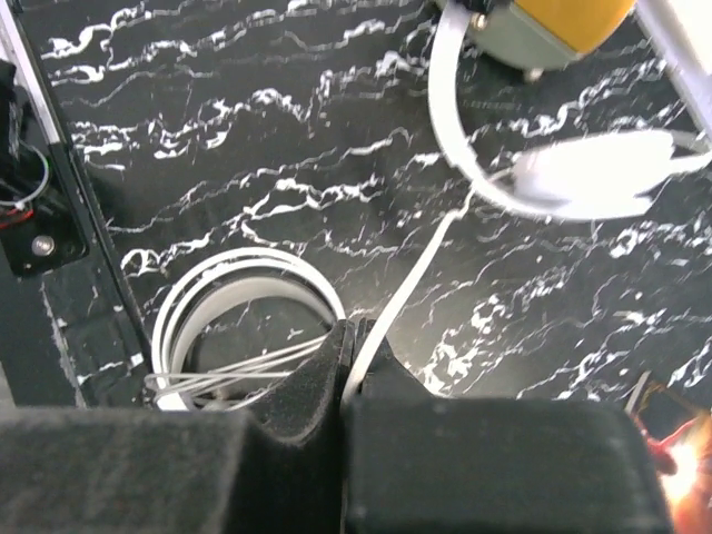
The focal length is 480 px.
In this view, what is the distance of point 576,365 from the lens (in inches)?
20.27

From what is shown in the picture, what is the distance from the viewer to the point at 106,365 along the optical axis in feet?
1.565

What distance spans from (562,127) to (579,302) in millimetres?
214

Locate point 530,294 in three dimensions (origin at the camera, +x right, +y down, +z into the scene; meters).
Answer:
(0.194, 0.030, 0.527)

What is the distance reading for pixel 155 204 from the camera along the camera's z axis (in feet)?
1.676

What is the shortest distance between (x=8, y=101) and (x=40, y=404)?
0.883 feet

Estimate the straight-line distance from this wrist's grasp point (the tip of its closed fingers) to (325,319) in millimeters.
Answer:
349

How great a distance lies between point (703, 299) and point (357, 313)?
0.411 metres

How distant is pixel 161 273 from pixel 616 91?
582mm

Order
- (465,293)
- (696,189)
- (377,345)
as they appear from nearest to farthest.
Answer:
(377,345) → (465,293) → (696,189)

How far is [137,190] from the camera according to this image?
1.680 ft

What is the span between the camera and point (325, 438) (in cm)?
6.8

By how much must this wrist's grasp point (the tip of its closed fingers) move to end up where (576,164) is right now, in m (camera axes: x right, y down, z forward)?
(0.130, -0.080, 0.128)

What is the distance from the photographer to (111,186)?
51.1 centimetres

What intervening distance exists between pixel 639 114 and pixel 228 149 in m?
0.503

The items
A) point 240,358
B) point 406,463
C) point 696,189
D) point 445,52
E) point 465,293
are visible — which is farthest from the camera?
point 696,189

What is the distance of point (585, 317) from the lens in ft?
1.730

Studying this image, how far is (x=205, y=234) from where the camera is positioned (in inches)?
20.04

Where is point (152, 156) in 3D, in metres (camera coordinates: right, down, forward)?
(-0.214, -0.117, 0.521)

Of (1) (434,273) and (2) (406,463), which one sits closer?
(2) (406,463)

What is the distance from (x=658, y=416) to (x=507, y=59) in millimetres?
433

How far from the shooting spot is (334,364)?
4.04 inches

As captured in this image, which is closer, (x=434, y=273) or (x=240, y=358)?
(x=240, y=358)

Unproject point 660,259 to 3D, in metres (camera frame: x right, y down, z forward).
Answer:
(0.361, -0.009, 0.550)

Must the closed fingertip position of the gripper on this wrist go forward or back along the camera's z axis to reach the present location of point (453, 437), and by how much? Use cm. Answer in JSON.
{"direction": "back", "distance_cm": 11.7}

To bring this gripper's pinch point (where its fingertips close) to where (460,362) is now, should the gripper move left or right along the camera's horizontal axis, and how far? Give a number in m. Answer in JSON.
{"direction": "right", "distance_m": 0.110}

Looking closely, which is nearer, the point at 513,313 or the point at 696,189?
the point at 513,313
